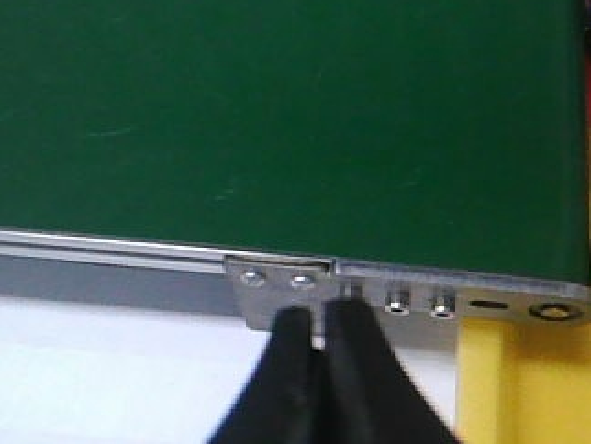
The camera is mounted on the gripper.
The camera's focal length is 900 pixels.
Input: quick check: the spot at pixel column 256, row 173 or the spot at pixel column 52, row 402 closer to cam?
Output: spot at pixel column 256, row 173
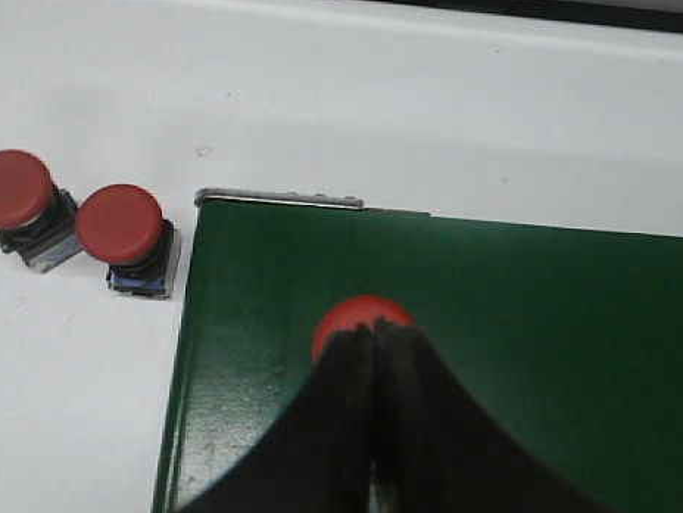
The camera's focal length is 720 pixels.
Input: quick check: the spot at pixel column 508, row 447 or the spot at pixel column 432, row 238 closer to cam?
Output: spot at pixel column 508, row 447
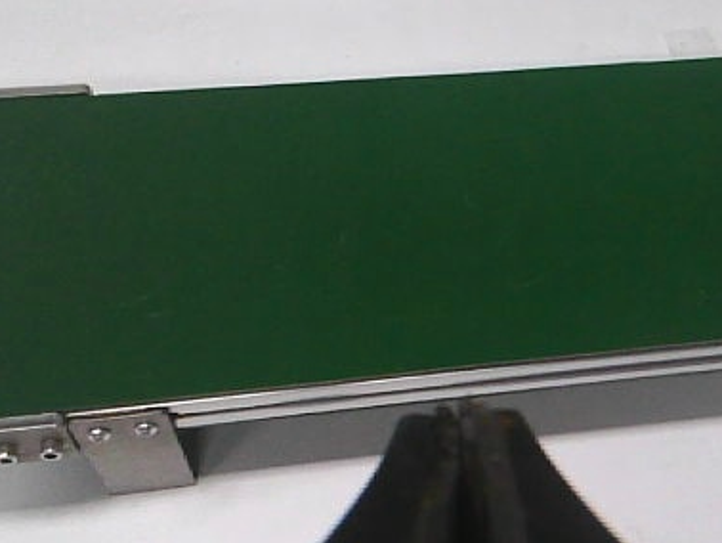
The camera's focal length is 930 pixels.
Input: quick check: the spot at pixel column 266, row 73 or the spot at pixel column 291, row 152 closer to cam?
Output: spot at pixel column 291, row 152
